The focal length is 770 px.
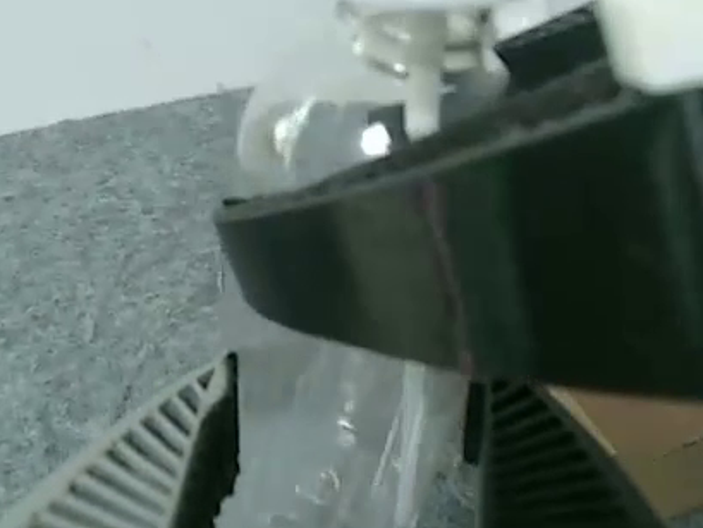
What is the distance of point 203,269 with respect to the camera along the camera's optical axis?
31.7 cm

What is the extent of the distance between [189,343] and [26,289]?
0.077 metres

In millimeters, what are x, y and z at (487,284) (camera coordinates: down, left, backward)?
(2, -12, -70)

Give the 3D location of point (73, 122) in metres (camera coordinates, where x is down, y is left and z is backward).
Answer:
(-0.074, 0.146, -0.401)

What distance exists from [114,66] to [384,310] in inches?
14.88

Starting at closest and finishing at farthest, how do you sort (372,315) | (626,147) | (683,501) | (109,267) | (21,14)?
(626,147)
(372,315)
(683,501)
(109,267)
(21,14)

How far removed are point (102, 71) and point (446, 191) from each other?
15.25 inches

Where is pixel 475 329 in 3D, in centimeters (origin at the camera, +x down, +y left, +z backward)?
(0.6, -1.1, -7.2)

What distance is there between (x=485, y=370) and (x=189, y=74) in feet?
1.279

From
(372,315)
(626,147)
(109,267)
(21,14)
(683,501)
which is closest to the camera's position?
(626,147)

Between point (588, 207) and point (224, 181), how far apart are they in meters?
0.309

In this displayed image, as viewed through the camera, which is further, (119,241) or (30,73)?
(30,73)

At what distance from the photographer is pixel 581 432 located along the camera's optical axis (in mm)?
106

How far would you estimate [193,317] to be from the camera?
29.9 cm

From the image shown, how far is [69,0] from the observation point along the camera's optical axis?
1.285 ft

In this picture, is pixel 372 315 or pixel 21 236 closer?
pixel 372 315

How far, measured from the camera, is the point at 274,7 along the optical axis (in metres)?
0.426

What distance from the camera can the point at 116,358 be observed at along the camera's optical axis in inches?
11.21

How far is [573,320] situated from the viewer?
6.5 centimetres

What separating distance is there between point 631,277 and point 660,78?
15mm

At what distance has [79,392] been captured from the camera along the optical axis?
274mm

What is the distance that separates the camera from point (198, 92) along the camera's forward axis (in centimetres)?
43.6

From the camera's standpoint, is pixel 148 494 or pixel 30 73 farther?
pixel 30 73
